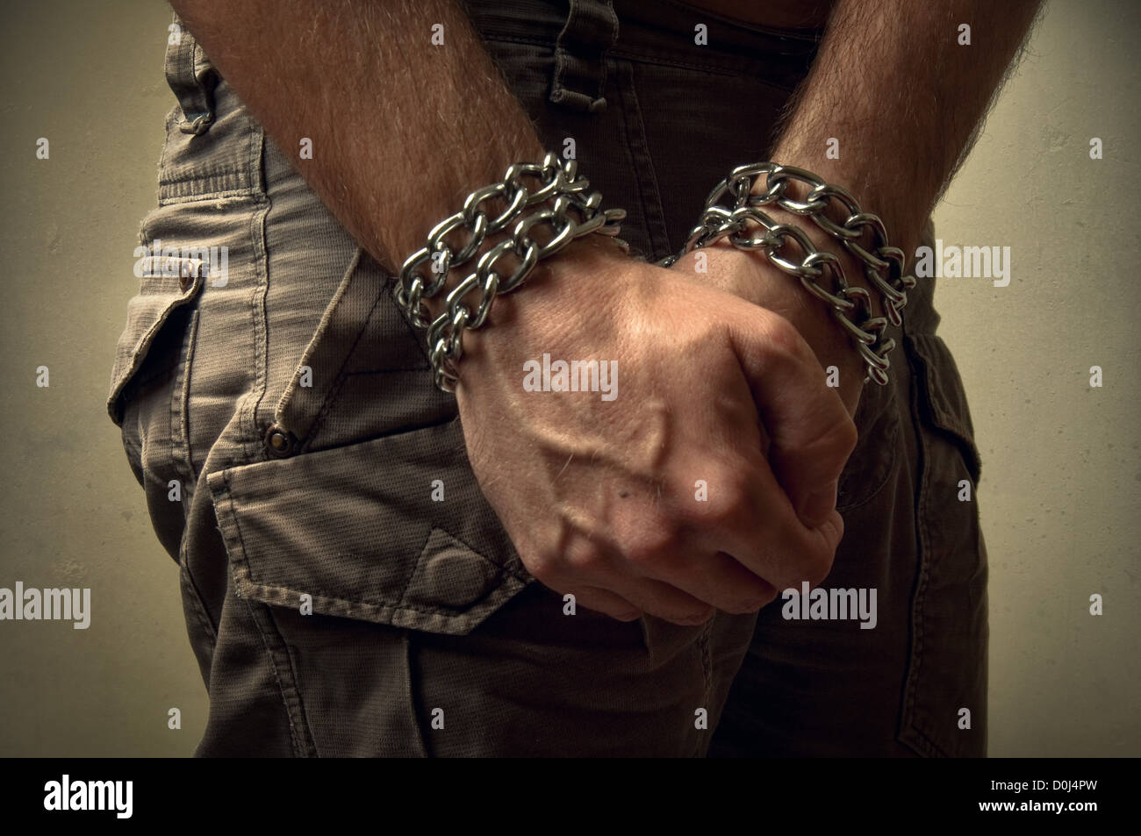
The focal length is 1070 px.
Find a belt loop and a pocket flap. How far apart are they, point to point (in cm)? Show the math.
Belt loop: pixel (190, 79), depth ≈ 48.2 cm
Pocket flap: pixel (369, 532), depth ≈ 42.9 cm
Difference across the image ≈ 21.9 cm
Depth difference = 48.2 - 42.9 = 5.3 cm
Distance = sqrt(difference across the image^2 + depth difference^2) = sqrt(21.9^2 + 5.3^2) = 22.5 cm
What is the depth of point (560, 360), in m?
0.360
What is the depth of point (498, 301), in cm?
37.4
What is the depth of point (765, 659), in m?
0.534
